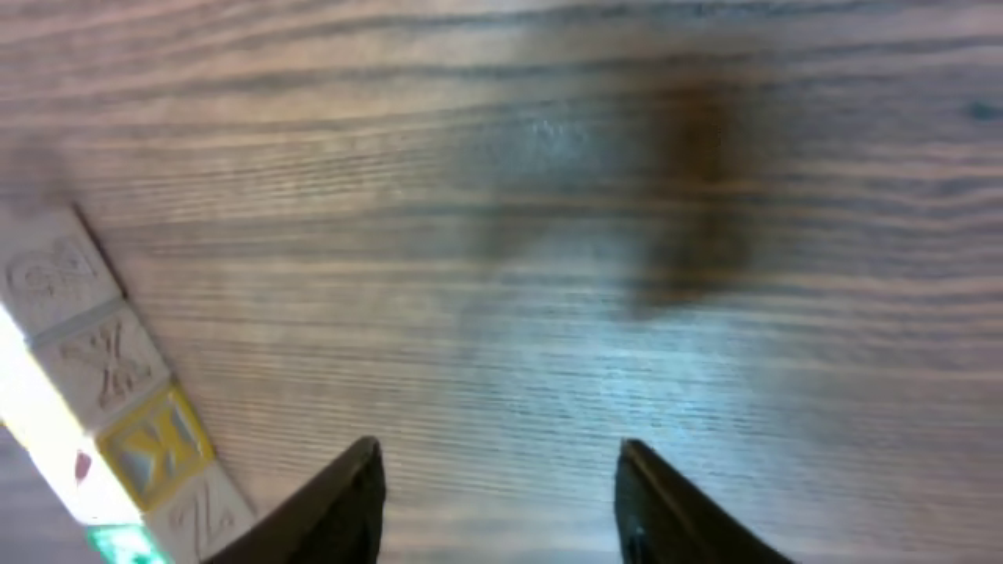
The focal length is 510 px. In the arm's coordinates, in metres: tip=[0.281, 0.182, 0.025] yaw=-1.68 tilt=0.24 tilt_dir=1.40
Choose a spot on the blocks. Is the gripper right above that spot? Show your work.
Blocks: pixel (108, 411)
Going straight down, the gripper lands at: (531, 363)
Gap right in the image ≈ -0.120 m
Gap up in the image ≈ -0.023 m
Image right, in the arm's axes = (cos(yaw), sin(yaw)) = (cos(-1.68), sin(-1.68)) = (-0.109, -0.994)
Image up, in the arm's axes = (-sin(yaw), cos(yaw)) = (0.994, -0.109)
Move = gap right · image right + gap up · image up = -0.120 · (-0.109, -0.994) + (-0.023) · (0.994, -0.109) = (-0.010, 0.122) m
Goal = tip + move = (0.281, 0.182) + (-0.010, 0.122) = (0.271, 0.304) m
Distance to move = √((-0.010)² + 0.122²) = 0.122 m
Lined up (within 0.02 m)? 0.122 ≥ 0.02, so no
